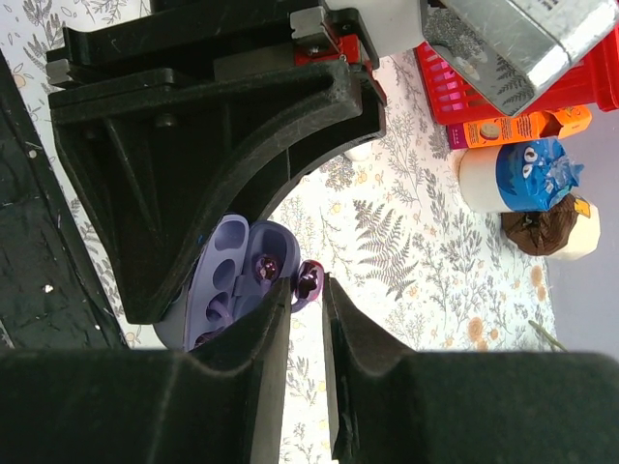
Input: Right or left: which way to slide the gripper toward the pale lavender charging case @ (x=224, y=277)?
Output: Pretty sure it's left.
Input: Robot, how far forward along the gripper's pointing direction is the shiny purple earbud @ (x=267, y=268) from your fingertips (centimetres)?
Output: About 1.1 centimetres along the axis.
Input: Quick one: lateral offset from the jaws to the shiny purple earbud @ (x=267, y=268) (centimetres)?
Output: 1.6 centimetres left, roughly.
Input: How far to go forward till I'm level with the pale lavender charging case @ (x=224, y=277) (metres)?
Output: Around 0.006 metres to go.
